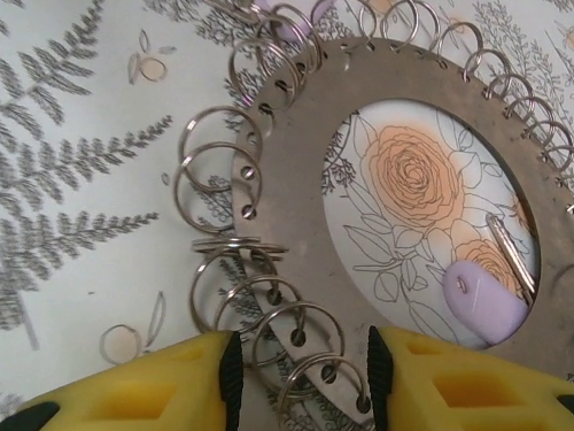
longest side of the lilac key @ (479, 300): 3.1cm
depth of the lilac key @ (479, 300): 14.3cm
